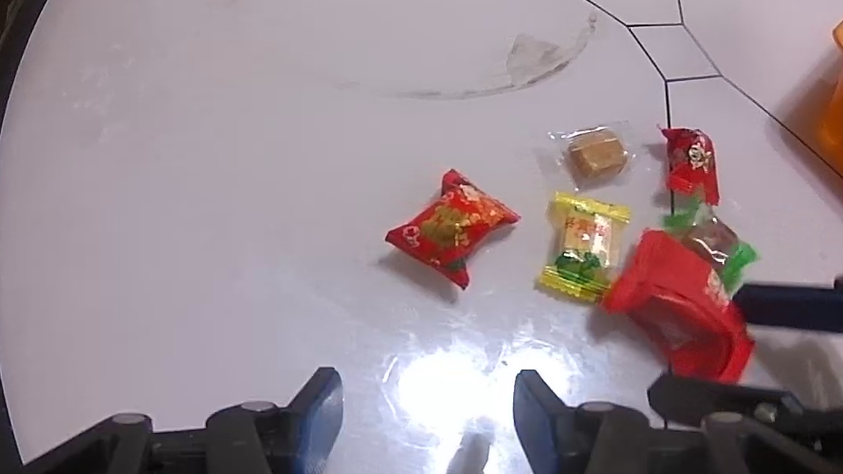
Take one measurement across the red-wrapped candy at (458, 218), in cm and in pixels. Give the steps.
True span: about 3.5 cm
Opposite edges: (424, 263), (480, 191)
Apparent span = sqrt((480 - 424)^2 + (263 - 191)^2) = 91 px
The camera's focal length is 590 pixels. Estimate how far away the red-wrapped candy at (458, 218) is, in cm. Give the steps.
Depth = focal length * true span / apparent span = 590 * 3.5 / 91 = 22.7 cm
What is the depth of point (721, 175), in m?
0.268
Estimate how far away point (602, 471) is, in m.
0.079
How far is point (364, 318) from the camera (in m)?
0.211
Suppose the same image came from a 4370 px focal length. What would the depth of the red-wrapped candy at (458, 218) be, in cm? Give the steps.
Depth = focal length * true span / apparent span = 4370 * 3.5 / 91 = 168.1 cm
